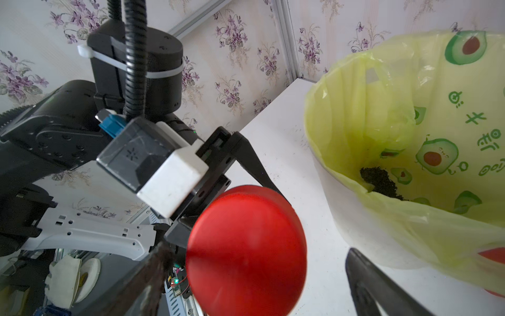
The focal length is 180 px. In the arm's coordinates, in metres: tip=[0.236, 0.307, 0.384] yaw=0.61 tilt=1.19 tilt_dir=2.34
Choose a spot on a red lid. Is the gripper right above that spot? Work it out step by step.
Red lid: at (246, 256)
Going straight down, the gripper lands at: (255, 258)
Offset right in the picture ~ -0.004 m
Offset up in the picture ~ 0.001 m
Picture right, in the arm's axes = (cos(yaw), sin(yaw)) = (cos(0.61), sin(0.61)) = (0.820, 0.573)
Picture up, in the arm's axes = (-sin(yaw), cos(yaw)) = (-0.573, 0.820)
Move = offset right * picture right + offset up * picture up = -0.004 * (0.820, 0.573) + 0.001 * (-0.573, 0.820) = (-0.004, -0.001) m
Target = tip + move = (0.236, 0.307) + (-0.004, -0.001) = (0.232, 0.306) m
Length of the move = sqrt((-0.004)**2 + (-0.001)**2) = 0.004 m
Lined up (within 0.02 m)? 0.004 < 0.02, so yes
